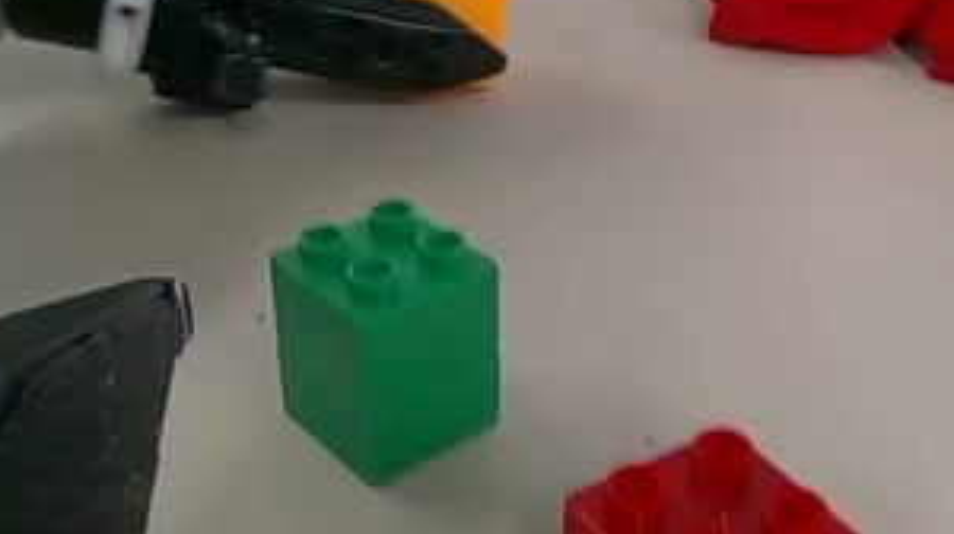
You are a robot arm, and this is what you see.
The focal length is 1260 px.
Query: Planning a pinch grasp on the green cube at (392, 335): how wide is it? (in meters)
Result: 0.044 m
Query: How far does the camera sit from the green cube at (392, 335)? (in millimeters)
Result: 225 mm
